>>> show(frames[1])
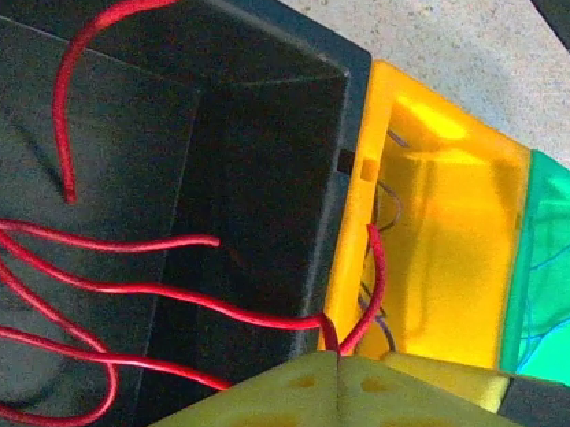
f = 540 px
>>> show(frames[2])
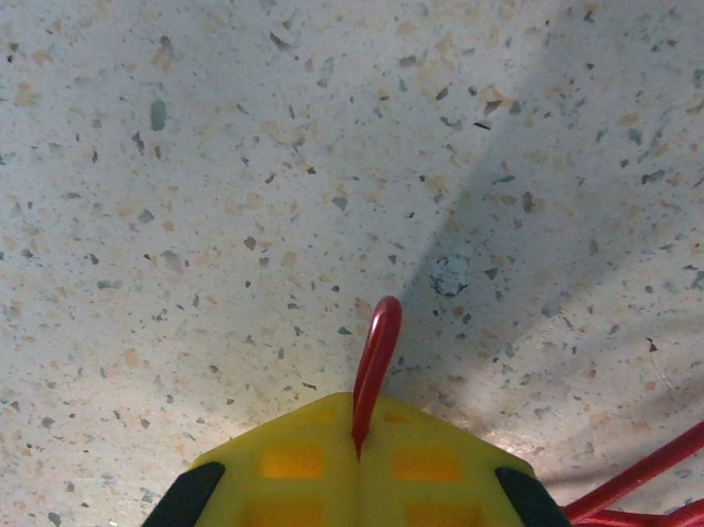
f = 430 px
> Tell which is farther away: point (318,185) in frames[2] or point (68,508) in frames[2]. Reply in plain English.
Of point (318,185) in frames[2] and point (68,508) in frames[2], the one with the larger depth is point (68,508) in frames[2].
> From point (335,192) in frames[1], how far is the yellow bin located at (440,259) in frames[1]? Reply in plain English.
The actual distance between point (335,192) in frames[1] and the yellow bin located at (440,259) in frames[1] is close to 0.087 m.
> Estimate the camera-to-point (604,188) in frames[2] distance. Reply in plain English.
Along the camera's viewing axis, point (604,188) in frames[2] is 0.078 m out.
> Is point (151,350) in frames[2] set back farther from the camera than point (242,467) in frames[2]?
Yes.
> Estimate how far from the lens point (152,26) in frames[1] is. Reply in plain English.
The depth of point (152,26) in frames[1] is 0.149 m.
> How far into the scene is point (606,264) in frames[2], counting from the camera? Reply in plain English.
Point (606,264) in frames[2] has a depth from the camera of 0.082 m.
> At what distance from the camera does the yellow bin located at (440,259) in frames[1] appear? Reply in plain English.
The distance from the camera to the yellow bin located at (440,259) in frames[1] is 0.221 m.
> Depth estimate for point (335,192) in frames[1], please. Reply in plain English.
The distance between the lens and point (335,192) in frames[1] is 0.156 m.
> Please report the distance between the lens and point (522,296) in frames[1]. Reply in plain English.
In camera coordinates, point (522,296) in frames[1] has a depth of 0.202 m.
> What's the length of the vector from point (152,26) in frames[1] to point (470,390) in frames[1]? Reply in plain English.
Point (470,390) in frames[1] lies at a distance from point (152,26) in frames[1] of about 0.134 m.
